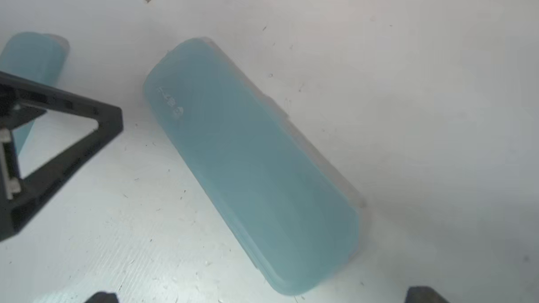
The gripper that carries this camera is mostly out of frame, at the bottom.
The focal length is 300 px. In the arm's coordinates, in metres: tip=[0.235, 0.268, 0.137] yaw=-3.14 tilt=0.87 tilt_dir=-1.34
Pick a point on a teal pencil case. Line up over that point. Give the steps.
Teal pencil case: at (250, 165)
Spot straight below the gripper: (289, 274)
Offset right in the image ~ -0.026 m
Offset up in the image ~ 0.072 m
Image right, in the arm's axes = (cos(yaw), sin(yaw)) = (cos(-3.14), sin(-3.14)) = (-1.000, -0.002)
Image up, in the arm's axes = (-sin(yaw), cos(yaw)) = (0.002, -1.000)
Move = offset right * image right + offset up * image up = -0.026 * (-1.000, -0.002) + 0.072 * (0.002, -1.000) = (0.026, -0.072) m
Goal = tip + move = (0.235, 0.268) + (0.026, -0.072) = (0.261, 0.196) m
Distance to move = sqrt(0.026**2 + (-0.072)**2) = 0.077 m
Already lined up (within 0.02 m)? 0.077 >= 0.02, so no
